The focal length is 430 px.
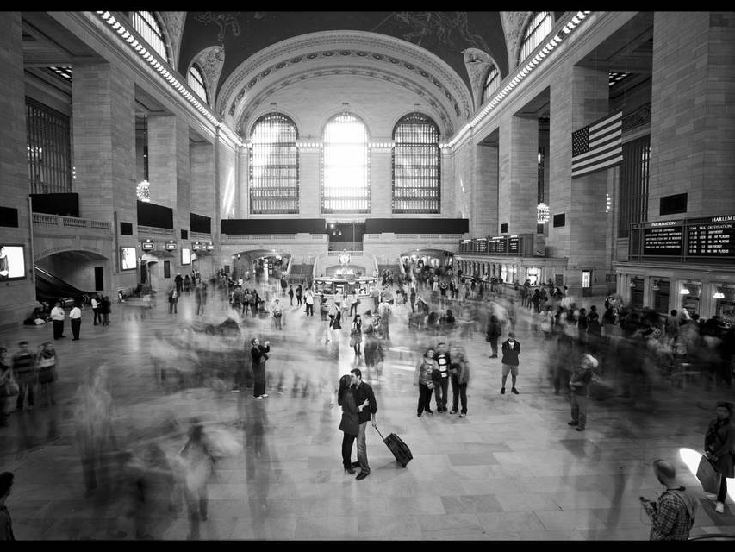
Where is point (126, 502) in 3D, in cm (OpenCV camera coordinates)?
(-233, 218, 410)

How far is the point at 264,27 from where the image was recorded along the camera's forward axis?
31346 mm

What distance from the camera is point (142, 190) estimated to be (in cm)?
3834

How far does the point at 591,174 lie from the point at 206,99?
89.6 feet

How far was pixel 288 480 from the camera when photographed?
4532mm

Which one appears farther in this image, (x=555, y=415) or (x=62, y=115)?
(x=62, y=115)

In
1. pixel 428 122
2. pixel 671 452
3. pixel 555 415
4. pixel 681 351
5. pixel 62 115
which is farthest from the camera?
pixel 428 122

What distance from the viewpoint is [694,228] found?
12.5m

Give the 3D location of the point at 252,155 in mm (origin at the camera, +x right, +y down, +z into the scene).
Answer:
(-12032, -12495, 44478)

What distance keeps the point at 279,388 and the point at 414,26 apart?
106 ft

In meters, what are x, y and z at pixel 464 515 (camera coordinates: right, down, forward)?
(0.89, 2.21, 4.00)

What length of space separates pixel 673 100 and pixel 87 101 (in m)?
23.4

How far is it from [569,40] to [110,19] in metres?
20.4

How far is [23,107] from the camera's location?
14046mm

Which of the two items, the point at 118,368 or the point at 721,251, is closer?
the point at 118,368

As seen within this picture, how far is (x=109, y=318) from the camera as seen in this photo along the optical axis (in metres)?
15.2

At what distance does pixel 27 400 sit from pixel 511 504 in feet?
23.8

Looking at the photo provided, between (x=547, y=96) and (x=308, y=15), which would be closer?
(x=547, y=96)

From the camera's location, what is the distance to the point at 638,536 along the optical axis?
3843 mm

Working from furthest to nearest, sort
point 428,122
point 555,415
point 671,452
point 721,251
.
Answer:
1. point 428,122
2. point 721,251
3. point 555,415
4. point 671,452

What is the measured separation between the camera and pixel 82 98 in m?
19.1

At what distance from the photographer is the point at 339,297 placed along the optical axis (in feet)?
63.4

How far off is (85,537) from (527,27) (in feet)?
98.3
